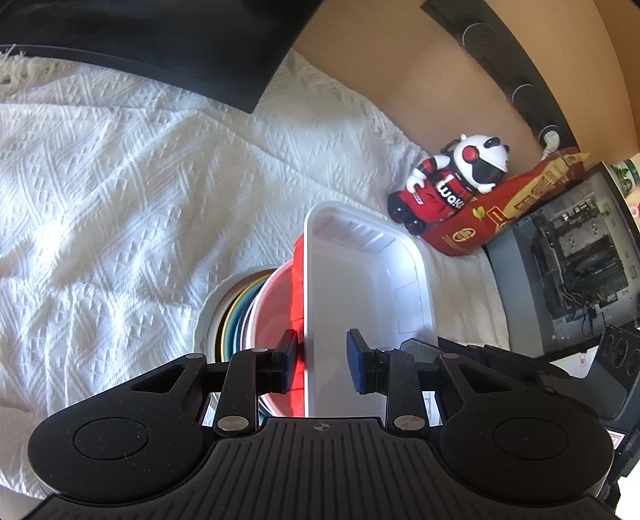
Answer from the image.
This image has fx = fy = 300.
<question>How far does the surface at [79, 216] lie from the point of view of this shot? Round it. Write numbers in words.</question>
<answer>Twenty-one centimetres</answer>
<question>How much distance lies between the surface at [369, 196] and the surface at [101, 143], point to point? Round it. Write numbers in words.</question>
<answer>Forty-two centimetres</answer>
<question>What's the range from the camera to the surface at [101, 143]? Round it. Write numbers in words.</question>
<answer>Twenty-three centimetres</answer>
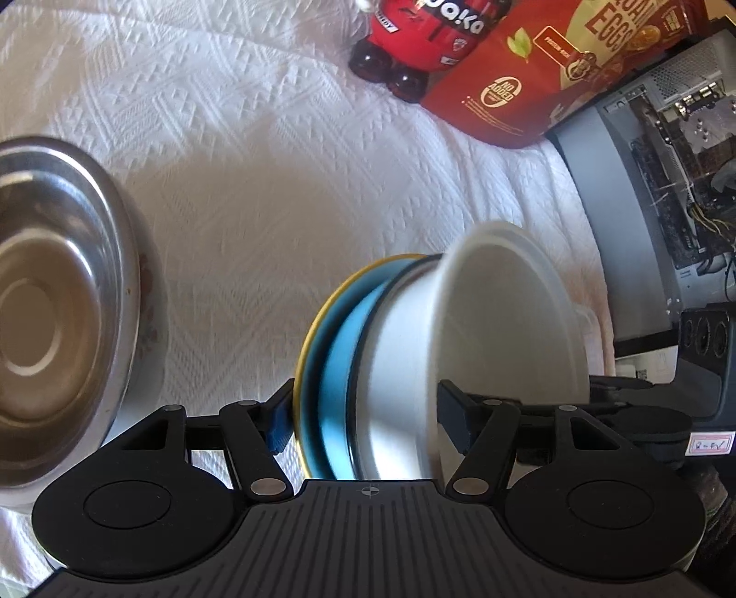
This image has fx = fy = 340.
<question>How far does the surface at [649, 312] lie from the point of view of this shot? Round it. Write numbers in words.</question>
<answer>Thirty-one centimetres</answer>
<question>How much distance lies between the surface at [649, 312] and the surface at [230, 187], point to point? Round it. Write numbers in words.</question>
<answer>Forty-four centimetres</answer>
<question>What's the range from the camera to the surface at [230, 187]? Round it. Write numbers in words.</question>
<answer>Twenty-one centimetres</answer>
